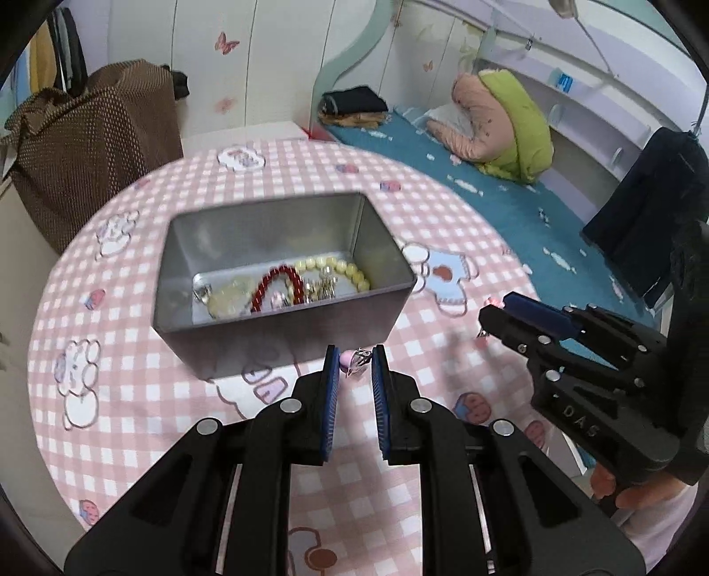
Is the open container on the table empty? No, it has jewellery in it.
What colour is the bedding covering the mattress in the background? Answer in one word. Teal
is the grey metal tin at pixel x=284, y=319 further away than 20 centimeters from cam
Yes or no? No
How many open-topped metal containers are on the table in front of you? There is one open-topped metal container on the table.
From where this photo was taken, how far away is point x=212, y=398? About 15 centimeters.
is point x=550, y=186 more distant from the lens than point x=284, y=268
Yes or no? Yes
